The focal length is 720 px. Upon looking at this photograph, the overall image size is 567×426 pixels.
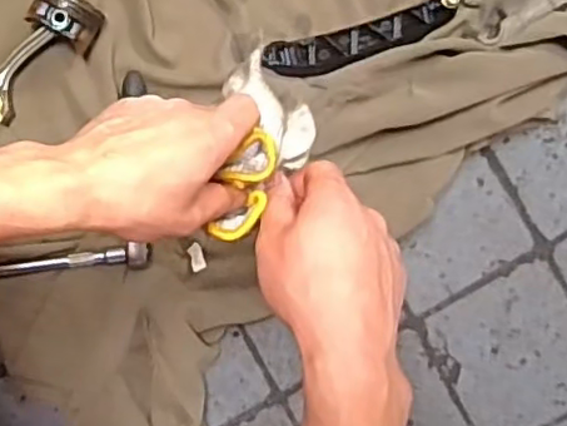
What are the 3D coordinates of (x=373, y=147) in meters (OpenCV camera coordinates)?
(0.081, -0.067, 0.765)

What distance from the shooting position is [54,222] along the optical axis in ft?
1.200

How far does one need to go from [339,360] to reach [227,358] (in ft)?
1.156

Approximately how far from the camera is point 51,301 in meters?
0.675

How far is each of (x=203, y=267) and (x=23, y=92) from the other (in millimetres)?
247

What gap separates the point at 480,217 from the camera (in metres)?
0.810

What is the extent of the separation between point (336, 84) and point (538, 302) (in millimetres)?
295

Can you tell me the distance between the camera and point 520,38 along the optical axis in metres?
0.797

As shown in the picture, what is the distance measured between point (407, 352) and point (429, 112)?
0.783ft

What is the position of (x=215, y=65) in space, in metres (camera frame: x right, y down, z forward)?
(-0.070, -0.150, 0.732)

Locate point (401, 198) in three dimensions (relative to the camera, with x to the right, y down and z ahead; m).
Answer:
(0.105, -0.017, 0.765)

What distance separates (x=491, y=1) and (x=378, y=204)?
237 millimetres

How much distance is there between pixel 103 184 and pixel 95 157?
0.65 inches

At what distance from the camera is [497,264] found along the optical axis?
811mm

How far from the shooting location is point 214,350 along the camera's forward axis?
730 millimetres

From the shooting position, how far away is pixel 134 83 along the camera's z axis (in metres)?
0.698

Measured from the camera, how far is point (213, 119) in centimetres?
42.7

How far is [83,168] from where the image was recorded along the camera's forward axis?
0.377 meters
